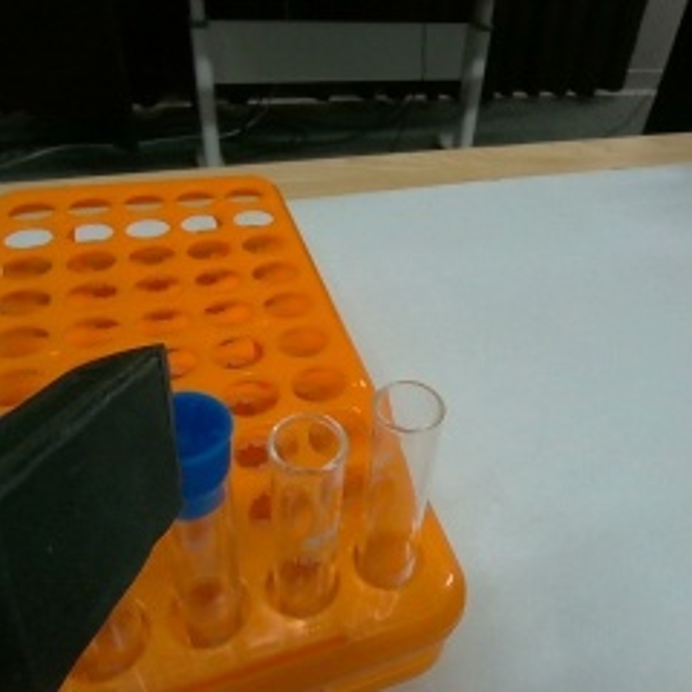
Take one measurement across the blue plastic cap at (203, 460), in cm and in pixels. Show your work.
Actual span ≈ 2.1 cm
Opposite edges: (203, 396), (203, 514)
Span in pixels = 514 - 396 = 118 px
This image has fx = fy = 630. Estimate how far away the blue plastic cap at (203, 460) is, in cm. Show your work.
Distance = focal length × actual span / span in pixels = 630 × 2.1 / 118 = 11.2 cm
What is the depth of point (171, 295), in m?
0.235
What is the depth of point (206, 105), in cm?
156.1
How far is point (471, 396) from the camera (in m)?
0.281
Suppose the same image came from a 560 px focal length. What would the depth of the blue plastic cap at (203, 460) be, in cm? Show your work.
Distance = focal length × actual span / span in pixels = 560 × 2.1 / 118 = 10.0 cm
